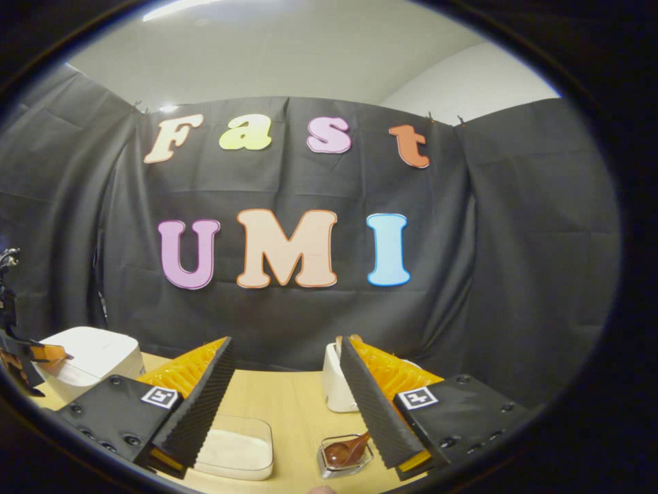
Using depth, how far is the surface at (375, 209) from the toaster located at (335, 387) in centimetres?
Answer: Around 76.3 centimetres.
Using depth, how far is the surface at (262, 411) from the surface at (317, 350) in centimetres?
Answer: Around 38.9 centimetres.
Using depth, how far is the surface at (405, 206) from the surface at (401, 246) in centimetres?
Answer: Around 20.9 centimetres.
Using depth, how far is the surface at (287, 128) from the surface at (219, 175) in centimetres?
Answer: Around 42.1 centimetres.
Is the camera closer to the surface at (219, 175) than to the toaster located at (335, 387)?
Answer: No.
